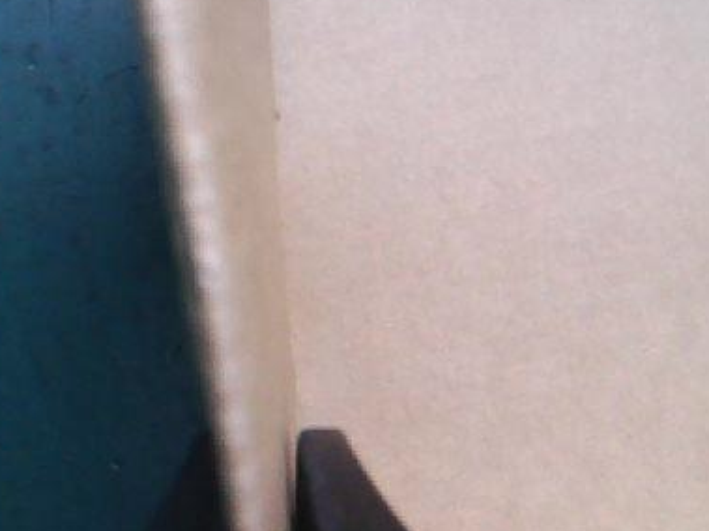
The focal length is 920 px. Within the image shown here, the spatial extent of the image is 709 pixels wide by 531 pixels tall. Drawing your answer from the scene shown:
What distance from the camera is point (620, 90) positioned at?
0.614 feet

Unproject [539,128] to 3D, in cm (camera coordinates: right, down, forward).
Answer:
(3.6, -2.7, 18.6)

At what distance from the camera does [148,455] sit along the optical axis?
0.642 ft

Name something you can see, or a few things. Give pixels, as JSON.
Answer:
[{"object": "wall", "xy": [217, 227]}]

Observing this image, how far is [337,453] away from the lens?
108mm

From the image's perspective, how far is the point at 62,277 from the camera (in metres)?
0.183

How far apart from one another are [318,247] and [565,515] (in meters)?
0.080

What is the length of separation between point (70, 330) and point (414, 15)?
0.093m

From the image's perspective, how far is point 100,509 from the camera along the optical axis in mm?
197

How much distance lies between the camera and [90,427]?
0.629 ft

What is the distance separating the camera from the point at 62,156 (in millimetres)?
177

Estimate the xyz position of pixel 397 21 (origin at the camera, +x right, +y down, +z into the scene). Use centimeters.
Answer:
(0.8, -4.6, 17.6)

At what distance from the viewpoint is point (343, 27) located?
175mm

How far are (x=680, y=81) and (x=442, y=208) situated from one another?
5.2cm
